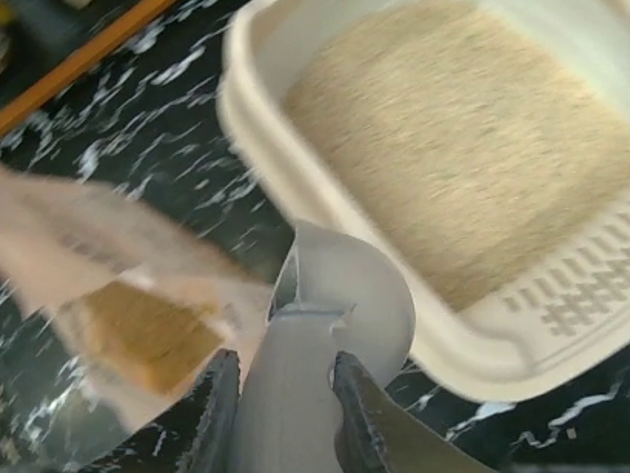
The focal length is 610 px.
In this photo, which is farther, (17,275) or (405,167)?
(405,167)

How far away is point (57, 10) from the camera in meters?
0.63

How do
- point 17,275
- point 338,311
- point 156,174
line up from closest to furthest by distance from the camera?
point 338,311, point 17,275, point 156,174

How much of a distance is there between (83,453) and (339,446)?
0.47m

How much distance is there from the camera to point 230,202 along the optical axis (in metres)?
0.56

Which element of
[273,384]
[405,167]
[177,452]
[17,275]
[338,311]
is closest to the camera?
[177,452]

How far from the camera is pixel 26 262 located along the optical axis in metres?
0.28

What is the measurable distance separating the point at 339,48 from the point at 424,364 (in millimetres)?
298

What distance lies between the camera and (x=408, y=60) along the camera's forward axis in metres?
0.54

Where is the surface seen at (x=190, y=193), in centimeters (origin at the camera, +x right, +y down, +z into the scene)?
(-11.7, -4.0, 57.0)

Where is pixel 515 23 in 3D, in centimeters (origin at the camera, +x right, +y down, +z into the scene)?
(17.5, -18.5, 54.8)

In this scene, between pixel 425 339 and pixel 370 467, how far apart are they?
1.104 ft

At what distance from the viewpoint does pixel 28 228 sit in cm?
30.8

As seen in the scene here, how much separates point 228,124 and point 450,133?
18.3 centimetres

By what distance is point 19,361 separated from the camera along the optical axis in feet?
1.82

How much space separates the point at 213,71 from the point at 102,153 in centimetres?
13.5

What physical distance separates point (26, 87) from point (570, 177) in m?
0.52

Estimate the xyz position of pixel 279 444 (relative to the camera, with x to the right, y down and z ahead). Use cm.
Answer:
(-0.7, 4.1, 11.4)

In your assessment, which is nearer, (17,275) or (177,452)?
(177,452)

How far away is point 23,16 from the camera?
630mm

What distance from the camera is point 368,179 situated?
0.53 m

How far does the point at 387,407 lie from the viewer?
0.10m

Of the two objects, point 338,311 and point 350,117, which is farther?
point 350,117
